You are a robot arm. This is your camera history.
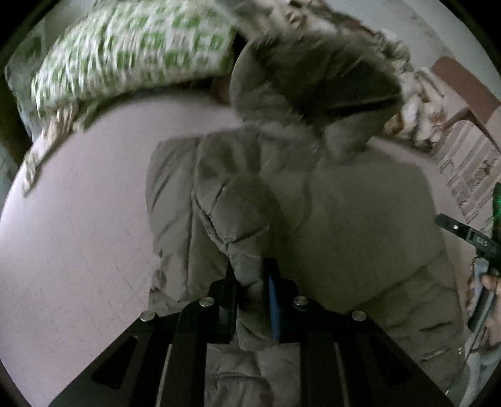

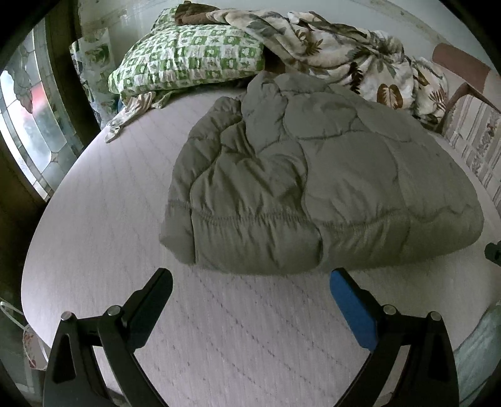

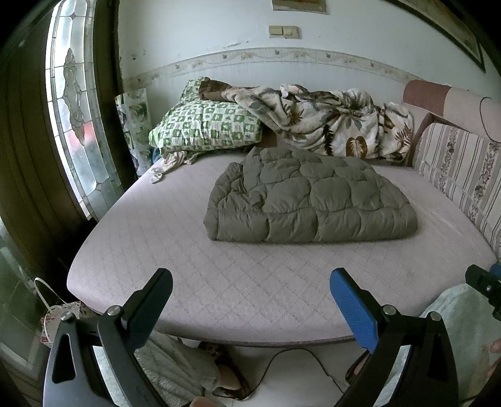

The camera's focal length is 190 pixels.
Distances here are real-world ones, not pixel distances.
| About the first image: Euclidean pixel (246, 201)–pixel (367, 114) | 30 cm |
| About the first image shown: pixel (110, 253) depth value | 18 cm |
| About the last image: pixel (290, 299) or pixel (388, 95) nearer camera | pixel (290, 299) |
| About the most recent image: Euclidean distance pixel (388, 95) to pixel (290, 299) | 130 cm |
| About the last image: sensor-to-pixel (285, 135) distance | 77 cm |
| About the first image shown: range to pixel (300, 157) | 24 cm |
